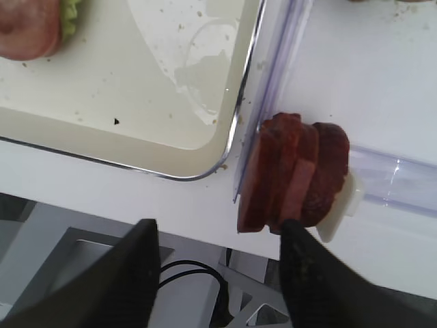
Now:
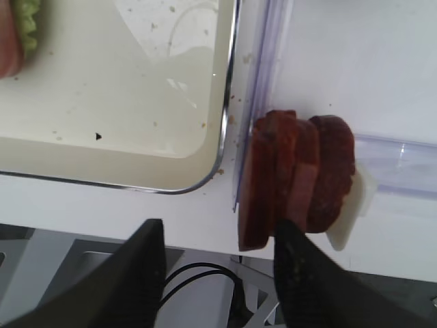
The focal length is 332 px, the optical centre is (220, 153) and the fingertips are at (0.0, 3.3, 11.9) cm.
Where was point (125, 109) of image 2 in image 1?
[144, 100]
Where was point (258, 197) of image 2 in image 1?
[261, 183]
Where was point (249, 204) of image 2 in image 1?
[253, 188]
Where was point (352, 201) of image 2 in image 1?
[342, 200]
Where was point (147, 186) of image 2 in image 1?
[155, 170]
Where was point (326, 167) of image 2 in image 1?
[322, 166]
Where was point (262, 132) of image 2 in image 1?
[270, 129]
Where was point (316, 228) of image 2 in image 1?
[309, 221]
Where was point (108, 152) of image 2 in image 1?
[123, 137]
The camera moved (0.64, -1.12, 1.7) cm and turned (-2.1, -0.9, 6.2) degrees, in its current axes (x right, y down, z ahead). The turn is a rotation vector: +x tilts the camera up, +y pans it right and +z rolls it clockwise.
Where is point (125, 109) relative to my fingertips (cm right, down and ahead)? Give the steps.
In image 1: (144, 100)
Lens distortion: small
Corrected for the turn = (144, 100) rotated by (2.1, 0.9, -6.2) degrees = (143, 96)
Parallax in x = 143 - 125 = 18 px
Pixels from centre = 143 - 220 = -77 px
Depth = (focal length · move right - pixels from centre · move ahead) / parallax = (332 · 0.64 - (-77) · 1.7) / 18 = (212.48 - (-130.9)) / 18 = 343.38 / 18 = 19.1 cm
Right of the camera = (x - centre x) · depth / focal length = (125 - 220) · 19.1 / 332 = -5.5 cm
Down from the camera = (y - centre y) · depth / focal length = (109 - 153) · 19.1 / 332 = -2.5 cm
From the fingertips = (right, down, depth) - fingertips = (-5.5, -2.5, 19.1) - (0.0, 3.3, 11.9) = (-5.5, -5.8, 7.2) cm
Would closing now pinch that exact spot? no
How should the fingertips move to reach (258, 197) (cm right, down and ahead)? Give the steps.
In image 1: (261, 183)
Lens distortion: small
Corrected for the turn = (261, 183) rotated by (2.1, 0.9, -6.2) degrees = (269, 166)
Parallax in y = 166 - 197 = -31 px
Pixels from centre = 166 - 153 = 13 px
Depth = (focal length · move down - pixels from centre · move ahead) / parallax = (332 · (-1.12) - 13 · 1.7) / (-31) = (-371.84 - 22.1) / (-31) = -393.94 / (-31) = 12.7 cm
Right of the camera = (x - centre x) · depth / focal length = (258 - 220) · 12.7 / 332 = 1.5 cm
Down from the camera = (y - centre y) · depth / focal length = (197 - 153) · 12.7 / 332 = 1.7 cm
From the fingertips = (right, down, depth) - fingertips = (1.5, 1.7, 12.7) - (0.0, 3.3, 11.9) = (1.5, -1.6, 0.8) cm
Would closing now pinch that exact spot? maybe
